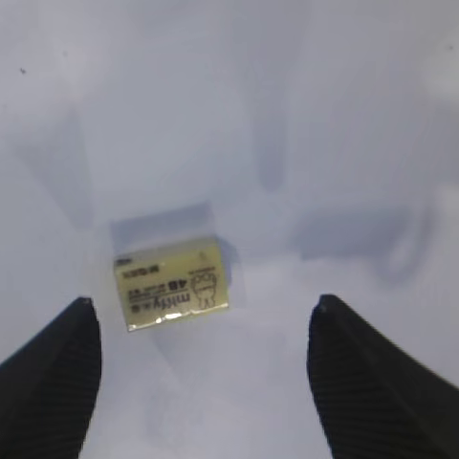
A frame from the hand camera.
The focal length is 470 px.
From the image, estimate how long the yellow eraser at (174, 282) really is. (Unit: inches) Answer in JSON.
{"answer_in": 1.2}
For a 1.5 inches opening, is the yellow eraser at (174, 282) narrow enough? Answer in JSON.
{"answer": true}
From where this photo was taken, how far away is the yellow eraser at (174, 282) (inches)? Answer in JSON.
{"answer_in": 5.5}
